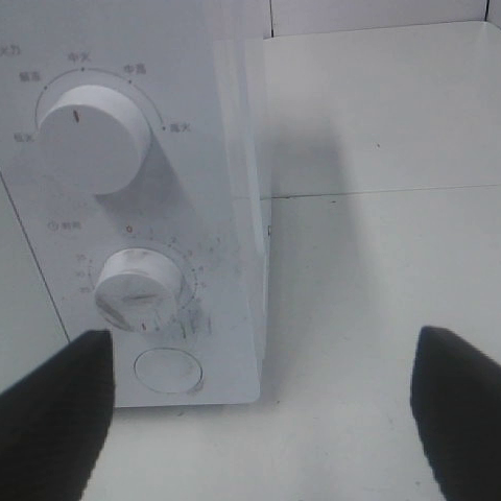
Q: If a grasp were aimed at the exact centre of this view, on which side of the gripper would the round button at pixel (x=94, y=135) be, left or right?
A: Left.
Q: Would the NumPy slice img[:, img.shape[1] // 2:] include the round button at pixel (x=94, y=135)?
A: No.
